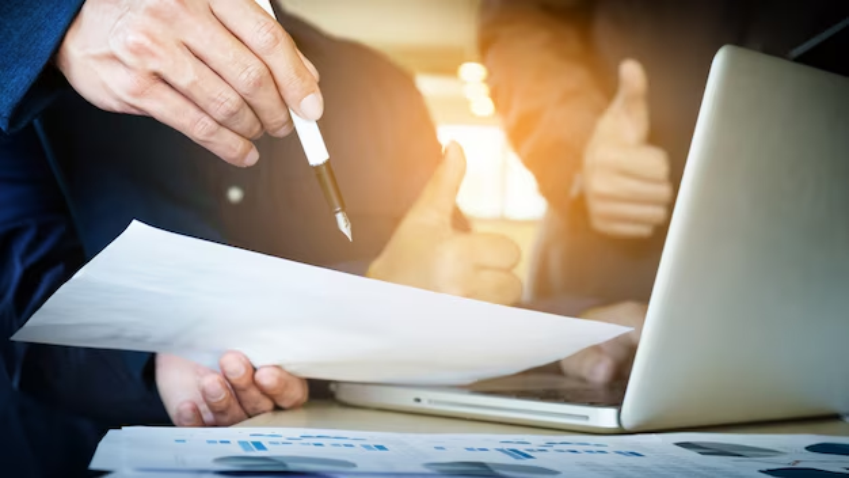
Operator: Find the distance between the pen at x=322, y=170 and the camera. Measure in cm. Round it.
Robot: 47 cm
